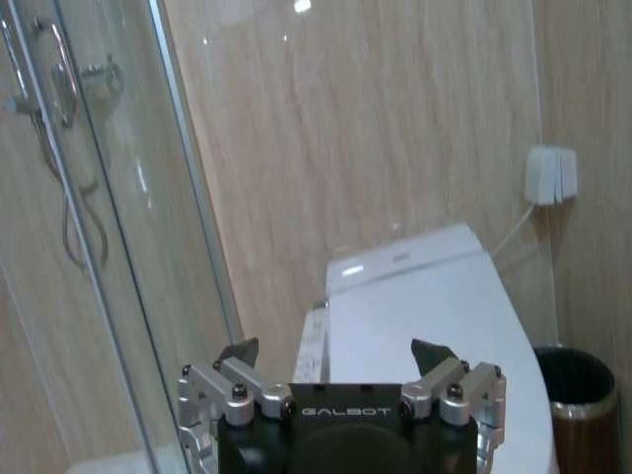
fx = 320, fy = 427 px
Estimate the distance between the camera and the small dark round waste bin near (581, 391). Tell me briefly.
71.6 cm from the camera.
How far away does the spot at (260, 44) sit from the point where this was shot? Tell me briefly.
Looks like 89.7 cm.
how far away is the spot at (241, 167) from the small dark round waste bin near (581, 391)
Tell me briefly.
I'd say 94.9 cm.
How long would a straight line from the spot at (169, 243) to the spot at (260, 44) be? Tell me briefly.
approx 52.3 cm
